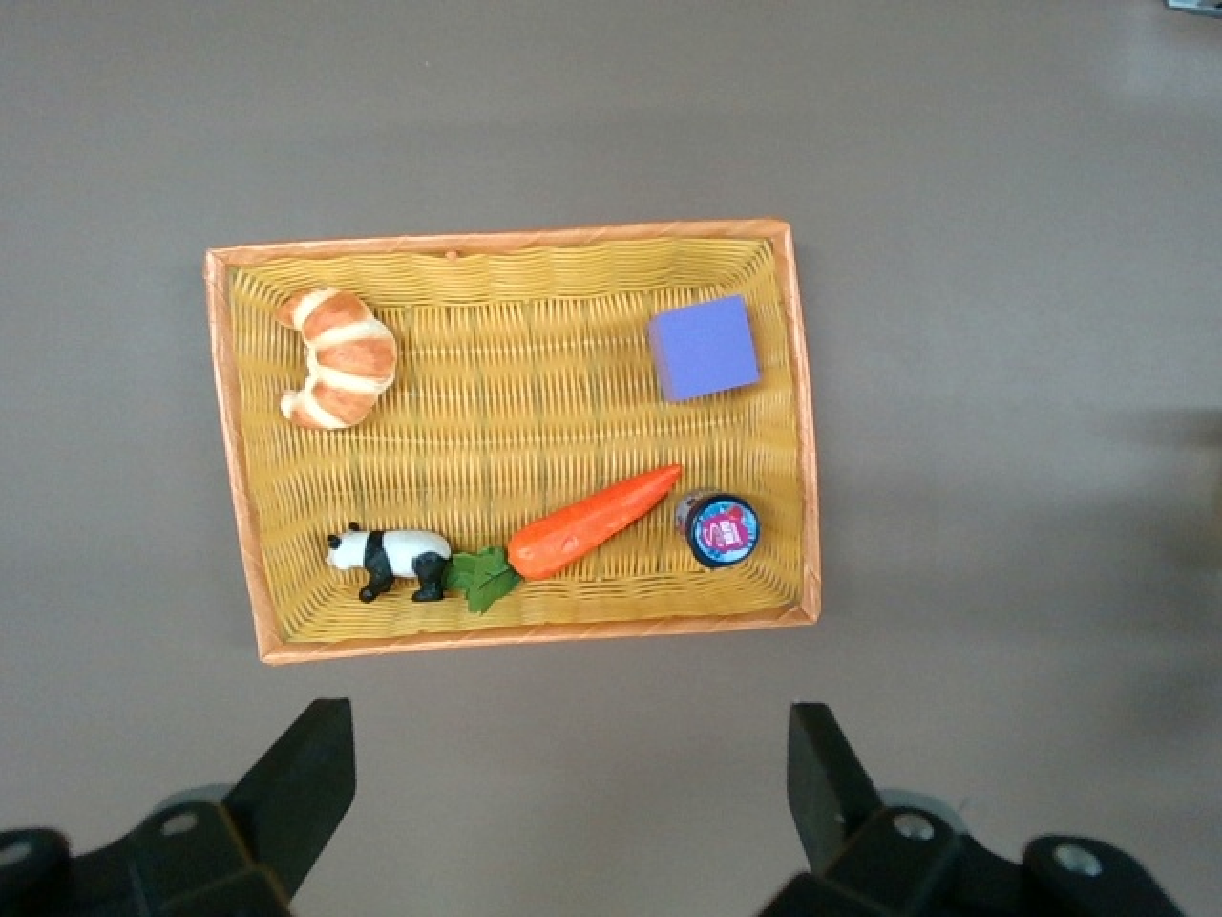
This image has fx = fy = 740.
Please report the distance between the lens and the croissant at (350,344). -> Maybe 50.4cm.
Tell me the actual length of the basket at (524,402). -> It's about 39.7cm long.
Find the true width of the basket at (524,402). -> It measures about 27.8cm.
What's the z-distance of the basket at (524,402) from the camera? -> Somewhere near 56.1cm.
